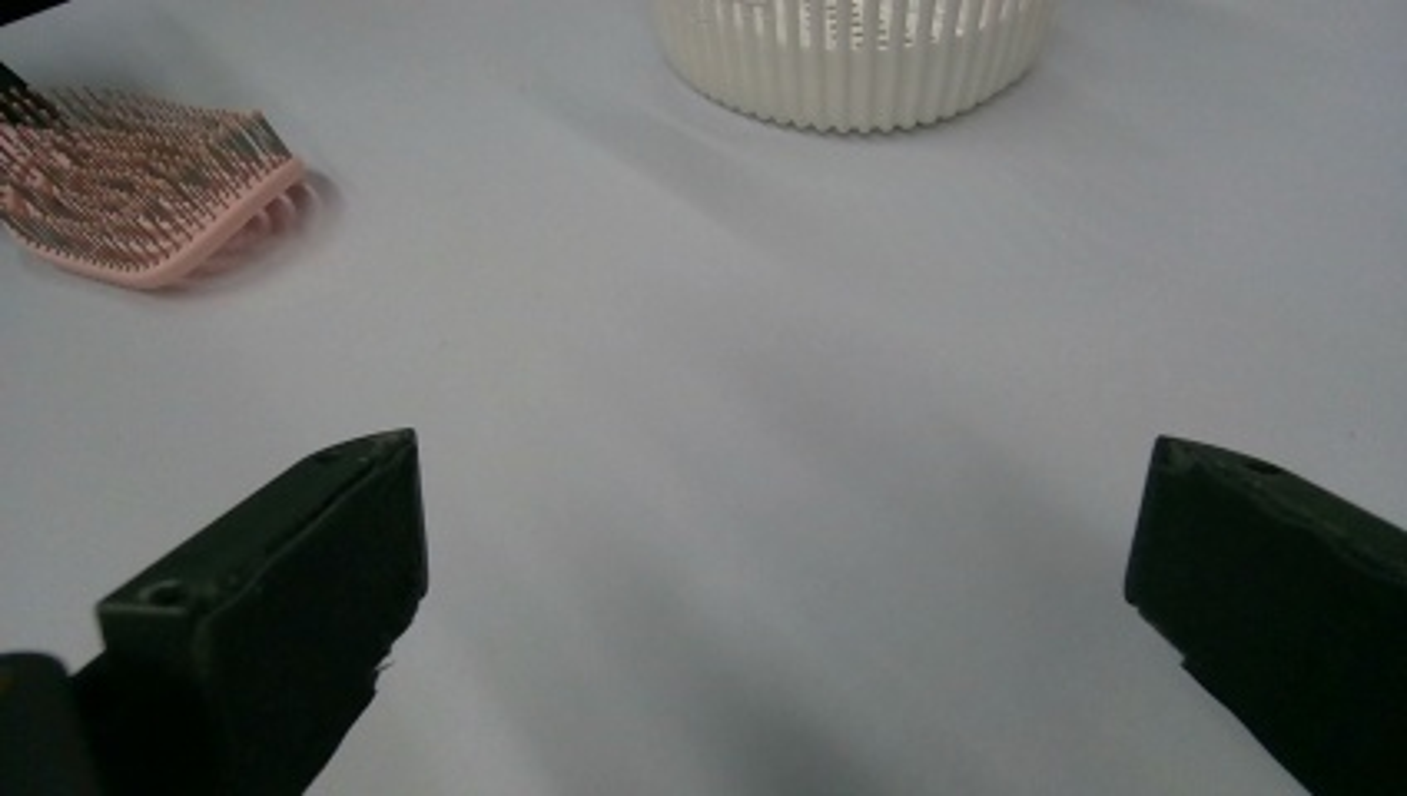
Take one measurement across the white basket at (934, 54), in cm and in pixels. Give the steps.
True span ≈ 12.3 cm
Opposite edges: (675, 66), (1027, 66)
Span in the image = 1027 - 675 = 352 px
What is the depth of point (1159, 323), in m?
0.183
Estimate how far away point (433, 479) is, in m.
0.185
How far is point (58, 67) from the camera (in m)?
0.370
